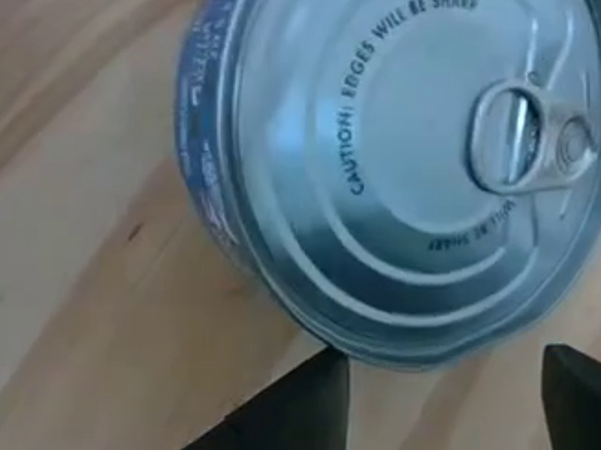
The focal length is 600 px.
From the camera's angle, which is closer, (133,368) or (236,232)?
(236,232)

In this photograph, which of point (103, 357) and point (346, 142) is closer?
point (346, 142)

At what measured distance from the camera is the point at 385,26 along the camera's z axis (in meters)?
0.089

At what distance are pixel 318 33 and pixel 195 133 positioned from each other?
2.2cm

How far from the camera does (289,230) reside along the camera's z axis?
90 millimetres

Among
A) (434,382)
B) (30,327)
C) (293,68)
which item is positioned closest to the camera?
(293,68)

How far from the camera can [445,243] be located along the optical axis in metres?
0.101

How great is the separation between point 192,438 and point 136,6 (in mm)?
82

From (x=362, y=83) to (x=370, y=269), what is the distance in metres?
0.029

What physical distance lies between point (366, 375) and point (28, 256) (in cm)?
7.5

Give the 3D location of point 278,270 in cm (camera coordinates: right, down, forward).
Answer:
(-0.3, 0.7, 9.0)

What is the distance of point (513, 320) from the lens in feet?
0.372

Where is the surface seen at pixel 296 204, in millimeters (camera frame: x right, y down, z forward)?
(0, -3, 89)

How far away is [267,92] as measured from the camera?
8.4cm

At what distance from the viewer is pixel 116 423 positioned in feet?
0.389

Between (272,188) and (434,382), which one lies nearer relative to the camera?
(272,188)

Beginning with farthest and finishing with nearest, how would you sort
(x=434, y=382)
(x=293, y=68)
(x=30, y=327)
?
(x=434, y=382)
(x=30, y=327)
(x=293, y=68)

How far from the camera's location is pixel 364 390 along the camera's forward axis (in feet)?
0.460

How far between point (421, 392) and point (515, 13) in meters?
0.093

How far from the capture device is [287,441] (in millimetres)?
68

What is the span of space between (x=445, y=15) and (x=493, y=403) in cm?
11.0

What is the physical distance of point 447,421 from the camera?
0.501ft

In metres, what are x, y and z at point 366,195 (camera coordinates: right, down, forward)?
(0.011, -0.005, 0.094)
